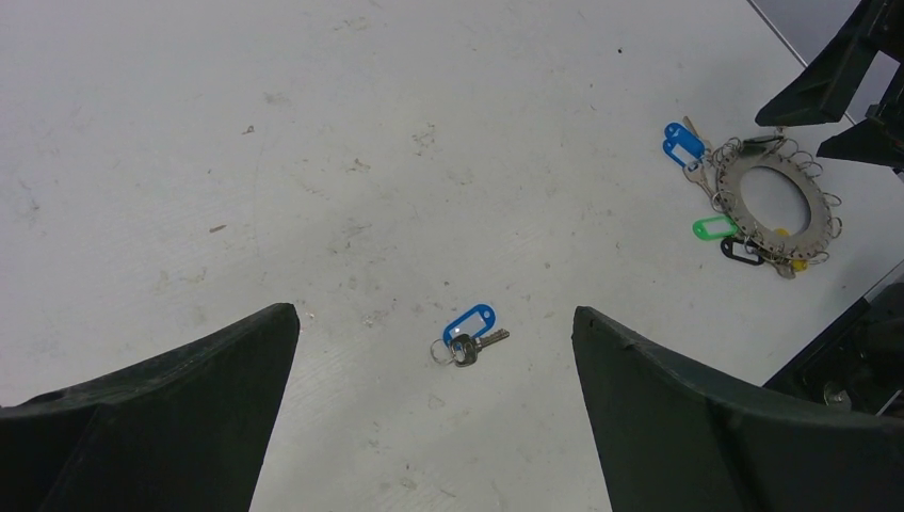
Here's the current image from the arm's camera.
Query: How far forward until the jaws are level with the green tag?
Result: 23.9 cm.
Query: How far should you strafe to line up with the green tag?
Result: Right: 26.8 cm.
